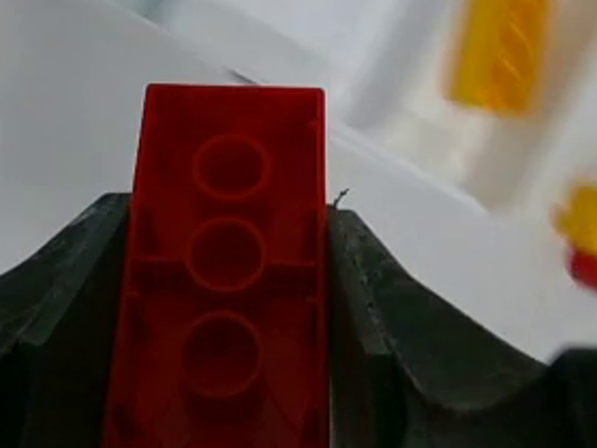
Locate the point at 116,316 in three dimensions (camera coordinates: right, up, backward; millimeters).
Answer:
(-27, -14, -127)

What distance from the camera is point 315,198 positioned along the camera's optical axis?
0.140 meters

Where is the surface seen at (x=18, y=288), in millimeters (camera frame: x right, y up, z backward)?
(-33, -8, -100)

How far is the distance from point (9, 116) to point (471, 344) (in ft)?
0.834

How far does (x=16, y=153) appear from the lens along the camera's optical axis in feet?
1.010

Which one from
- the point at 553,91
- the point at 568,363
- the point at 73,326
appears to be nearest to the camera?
the point at 568,363

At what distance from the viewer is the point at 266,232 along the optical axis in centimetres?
13.6

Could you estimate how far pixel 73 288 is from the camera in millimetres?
102

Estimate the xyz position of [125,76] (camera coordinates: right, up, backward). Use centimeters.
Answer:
(-6.7, 5.7, -31.7)

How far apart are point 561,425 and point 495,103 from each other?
0.351 meters

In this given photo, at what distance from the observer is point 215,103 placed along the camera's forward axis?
14.3 cm

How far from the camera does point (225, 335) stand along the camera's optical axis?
127 millimetres

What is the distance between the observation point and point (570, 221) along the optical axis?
44.4cm

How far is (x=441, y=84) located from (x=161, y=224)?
27.2 cm

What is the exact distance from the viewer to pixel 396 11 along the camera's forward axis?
35.9 centimetres

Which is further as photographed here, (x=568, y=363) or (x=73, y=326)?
(x=73, y=326)

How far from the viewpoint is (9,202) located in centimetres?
31.3

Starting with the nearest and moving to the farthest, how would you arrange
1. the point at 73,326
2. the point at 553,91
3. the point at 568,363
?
the point at 568,363 → the point at 73,326 → the point at 553,91

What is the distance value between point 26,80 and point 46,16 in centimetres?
2.5

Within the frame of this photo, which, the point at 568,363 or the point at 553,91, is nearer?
the point at 568,363

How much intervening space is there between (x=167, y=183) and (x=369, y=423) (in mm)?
68

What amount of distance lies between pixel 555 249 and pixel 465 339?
0.389 m
